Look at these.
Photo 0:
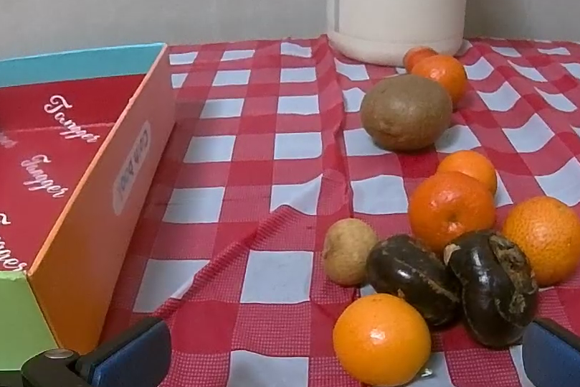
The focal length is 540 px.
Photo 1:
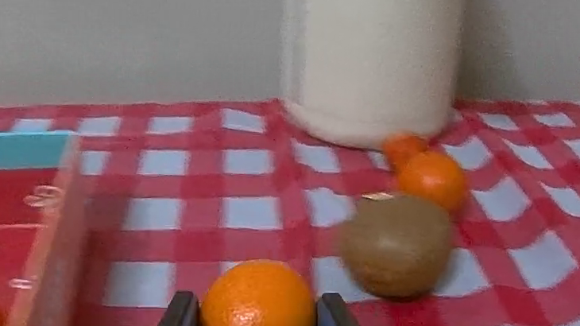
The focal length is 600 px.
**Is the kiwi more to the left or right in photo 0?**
right

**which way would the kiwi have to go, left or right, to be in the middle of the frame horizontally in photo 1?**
left

